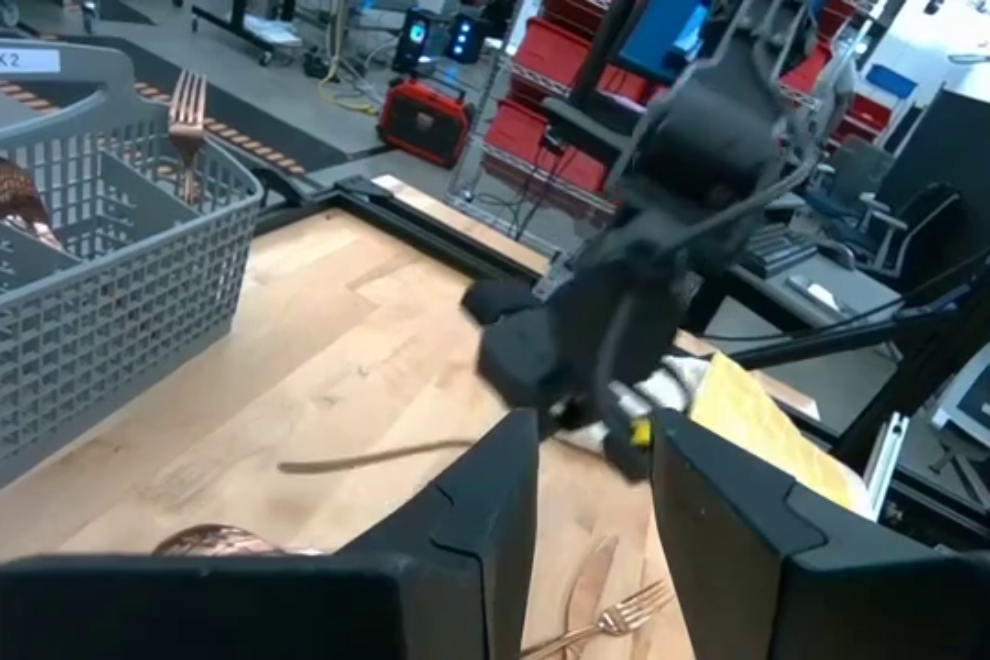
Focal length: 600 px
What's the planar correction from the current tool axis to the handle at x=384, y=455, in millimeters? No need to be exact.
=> 130 left; 194 down
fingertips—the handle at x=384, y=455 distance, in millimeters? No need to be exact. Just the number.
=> 390
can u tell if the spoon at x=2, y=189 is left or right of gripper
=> left
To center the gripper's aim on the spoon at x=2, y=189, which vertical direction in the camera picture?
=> up
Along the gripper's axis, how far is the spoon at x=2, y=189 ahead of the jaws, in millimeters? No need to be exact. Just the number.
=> 247
